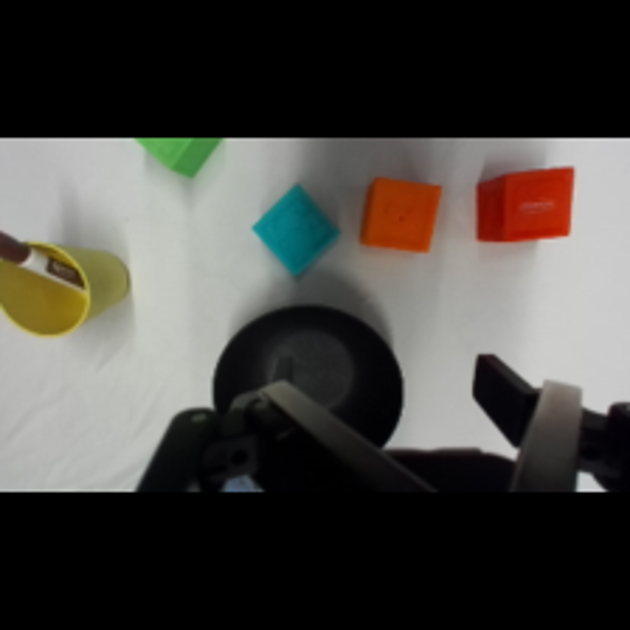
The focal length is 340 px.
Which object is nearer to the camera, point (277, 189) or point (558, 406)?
point (558, 406)

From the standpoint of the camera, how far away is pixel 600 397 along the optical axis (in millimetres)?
367

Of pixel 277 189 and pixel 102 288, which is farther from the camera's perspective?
pixel 277 189

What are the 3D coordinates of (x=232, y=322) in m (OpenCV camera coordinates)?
(-0.088, 0.003, 0.356)

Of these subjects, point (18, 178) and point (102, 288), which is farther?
point (18, 178)

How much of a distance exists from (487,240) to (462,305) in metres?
0.068

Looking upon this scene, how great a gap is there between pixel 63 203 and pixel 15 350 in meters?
0.167

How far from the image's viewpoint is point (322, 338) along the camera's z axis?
354 mm

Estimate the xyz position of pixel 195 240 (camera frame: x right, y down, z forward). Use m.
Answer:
(-0.120, -0.079, 0.339)

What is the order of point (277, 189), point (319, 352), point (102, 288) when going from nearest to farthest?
1. point (102, 288)
2. point (277, 189)
3. point (319, 352)

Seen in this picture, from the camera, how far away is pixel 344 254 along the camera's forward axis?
0.339 metres

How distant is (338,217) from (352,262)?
0.046 m

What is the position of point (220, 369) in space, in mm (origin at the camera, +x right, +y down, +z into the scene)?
(-85, 45, 304)

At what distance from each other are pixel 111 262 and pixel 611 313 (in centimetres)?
49.9

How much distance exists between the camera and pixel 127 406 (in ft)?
1.233

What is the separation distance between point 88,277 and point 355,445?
27.7cm

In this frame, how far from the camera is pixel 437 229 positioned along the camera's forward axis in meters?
0.333

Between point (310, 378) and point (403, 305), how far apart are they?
0.124 meters

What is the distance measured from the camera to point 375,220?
28.6 cm

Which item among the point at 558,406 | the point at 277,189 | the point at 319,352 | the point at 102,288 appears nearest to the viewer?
the point at 558,406

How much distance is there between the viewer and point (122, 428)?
38.1 cm

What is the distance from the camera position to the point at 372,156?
32.0cm

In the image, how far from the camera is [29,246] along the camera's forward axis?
0.855 feet
